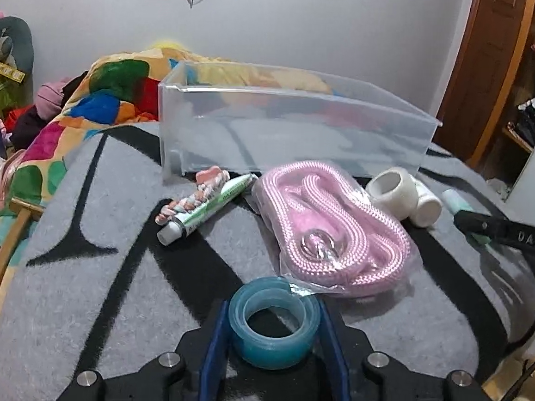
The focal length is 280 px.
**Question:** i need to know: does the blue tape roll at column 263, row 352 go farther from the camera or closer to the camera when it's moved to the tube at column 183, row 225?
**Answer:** farther

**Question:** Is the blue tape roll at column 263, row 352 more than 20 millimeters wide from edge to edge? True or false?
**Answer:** true

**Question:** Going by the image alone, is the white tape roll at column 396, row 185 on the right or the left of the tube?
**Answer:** right

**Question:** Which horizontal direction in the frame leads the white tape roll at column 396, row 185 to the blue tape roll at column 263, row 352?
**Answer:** left

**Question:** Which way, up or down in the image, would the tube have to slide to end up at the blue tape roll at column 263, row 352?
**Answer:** down

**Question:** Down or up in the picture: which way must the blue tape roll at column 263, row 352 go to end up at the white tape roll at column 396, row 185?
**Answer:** up

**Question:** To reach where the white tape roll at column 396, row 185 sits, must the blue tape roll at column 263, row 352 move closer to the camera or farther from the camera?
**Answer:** farther

